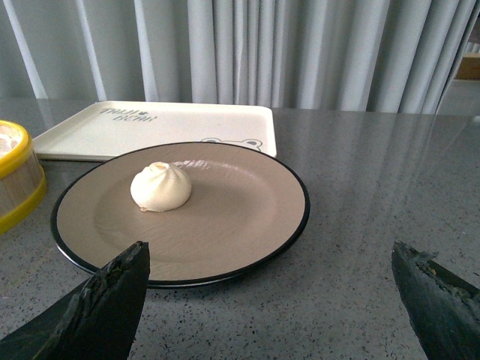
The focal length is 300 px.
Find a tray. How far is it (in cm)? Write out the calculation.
Pixel: (110, 129)
Edges: (43, 132), (273, 126)
Size in pixels = sqrt((273 - 43)^2 + (132 - 126)^2) = 230 px
Physical size: about 39.3 cm
Distance from the camera = focal length * physical size / size in pixels = 300 * 39.3 / 230 = 51.3 cm
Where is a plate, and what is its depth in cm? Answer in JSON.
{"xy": [245, 211], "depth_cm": 29.4}
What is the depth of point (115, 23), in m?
0.638
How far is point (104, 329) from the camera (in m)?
0.075
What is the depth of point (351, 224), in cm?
31.9
